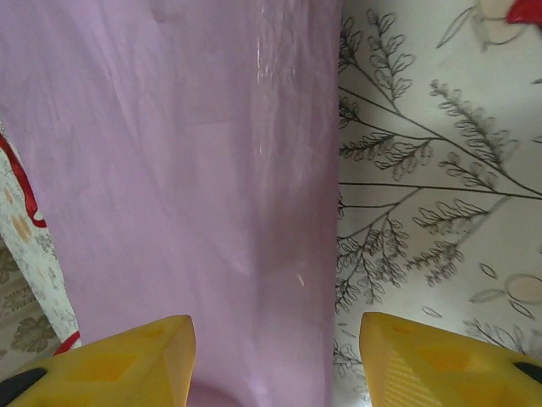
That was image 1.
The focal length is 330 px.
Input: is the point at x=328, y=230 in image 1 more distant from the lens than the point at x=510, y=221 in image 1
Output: Yes.
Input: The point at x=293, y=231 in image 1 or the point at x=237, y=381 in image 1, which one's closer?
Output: point at x=293, y=231 in image 1
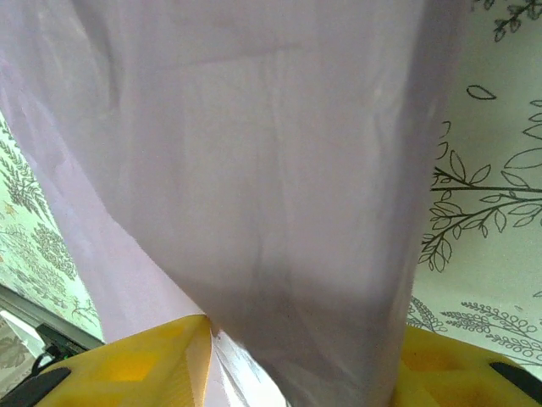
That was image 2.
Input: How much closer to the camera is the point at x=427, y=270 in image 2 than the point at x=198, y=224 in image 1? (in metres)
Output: 0.041
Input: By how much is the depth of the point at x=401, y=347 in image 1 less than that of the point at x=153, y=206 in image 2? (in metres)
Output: 0.064
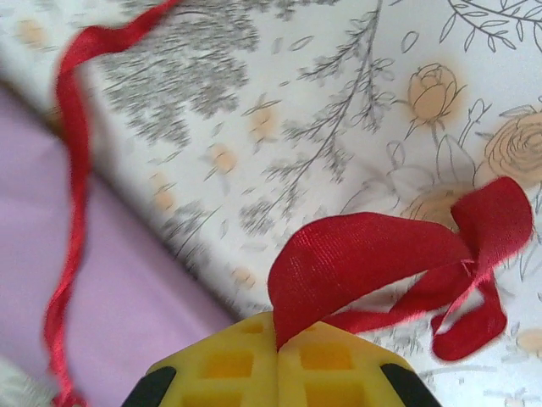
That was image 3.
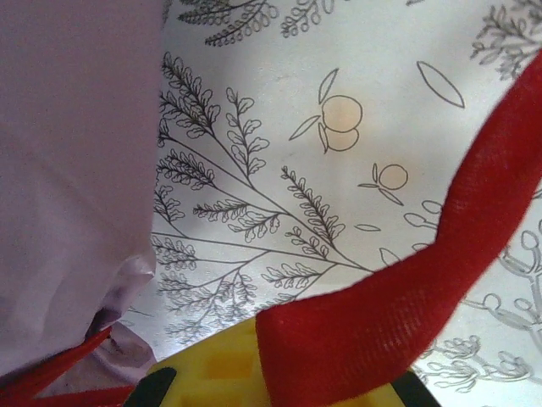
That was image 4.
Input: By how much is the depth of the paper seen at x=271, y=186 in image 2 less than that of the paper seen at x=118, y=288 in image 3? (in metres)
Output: 0.081
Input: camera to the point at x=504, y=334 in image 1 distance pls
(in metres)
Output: 0.093
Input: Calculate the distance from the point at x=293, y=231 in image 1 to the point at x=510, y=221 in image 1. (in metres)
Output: 0.061
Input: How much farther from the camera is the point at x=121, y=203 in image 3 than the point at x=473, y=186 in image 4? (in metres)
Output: 0.109
